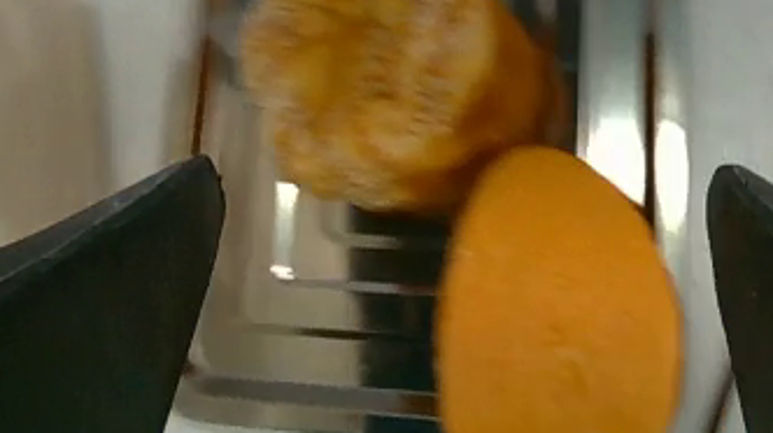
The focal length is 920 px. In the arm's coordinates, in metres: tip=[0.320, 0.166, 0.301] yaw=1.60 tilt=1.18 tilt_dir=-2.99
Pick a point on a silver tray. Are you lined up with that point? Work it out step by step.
Silver tray: at (315, 327)
Going straight down, the gripper lands at: (642, 278)
Gap right in the image ≈ -0.165 m
Gap up in the image ≈ -0.017 m
Image right, in the arm's axes = (cos(yaw), sin(yaw)) = (cos(1.60), sin(1.60)) = (-0.029, 1.000)
Image up, in the arm's axes = (-sin(yaw), cos(yaw)) = (-1.000, -0.029)
Move = gap right × image right + gap up × image up = -0.165 × (-0.029, 1.000) + (-0.017) × (-1.000, -0.029) = (0.022, -0.165) m
New position = tip + move = (0.320, 0.166) + (0.022, -0.165) = (0.342, 0.001) m
Length of the move = √(0.022² + (-0.165)²) = 0.166 m
Lined up (within 0.02 m)? 0.166 ≥ 0.02, so no
